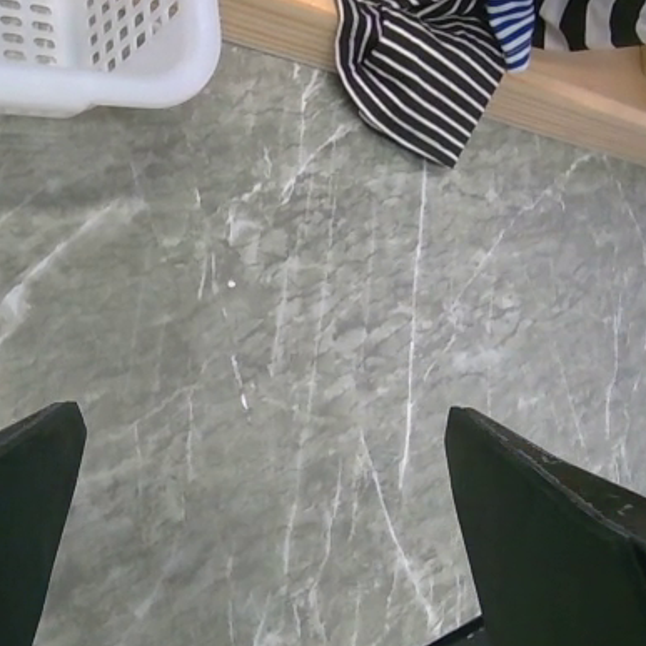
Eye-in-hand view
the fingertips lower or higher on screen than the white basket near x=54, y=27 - lower
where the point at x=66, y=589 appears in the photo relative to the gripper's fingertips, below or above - below
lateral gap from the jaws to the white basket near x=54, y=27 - left 0.124 meters
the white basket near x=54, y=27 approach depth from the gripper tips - 0.270 meters
